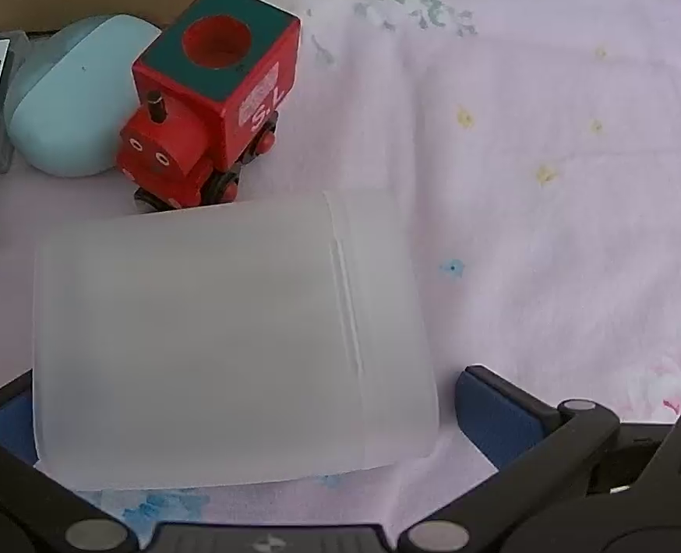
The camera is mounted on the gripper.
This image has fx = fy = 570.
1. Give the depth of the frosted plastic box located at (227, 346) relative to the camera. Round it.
about 11 centimetres
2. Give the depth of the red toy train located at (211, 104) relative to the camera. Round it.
about 12 centimetres
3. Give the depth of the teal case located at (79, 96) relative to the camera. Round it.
about 15 centimetres
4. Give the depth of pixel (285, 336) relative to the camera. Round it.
about 12 centimetres
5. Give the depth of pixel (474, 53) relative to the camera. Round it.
about 20 centimetres
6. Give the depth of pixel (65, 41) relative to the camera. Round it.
about 15 centimetres
